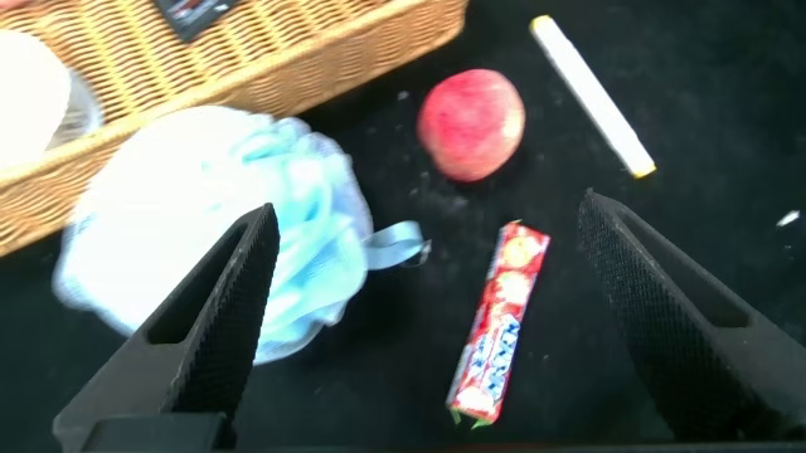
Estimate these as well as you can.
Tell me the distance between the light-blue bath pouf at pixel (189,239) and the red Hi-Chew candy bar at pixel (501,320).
around 18.7 centimetres

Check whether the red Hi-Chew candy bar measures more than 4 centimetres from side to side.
no

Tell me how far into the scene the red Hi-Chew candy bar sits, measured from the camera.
around 26.0 centimetres

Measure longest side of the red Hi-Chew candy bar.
around 12.7 centimetres

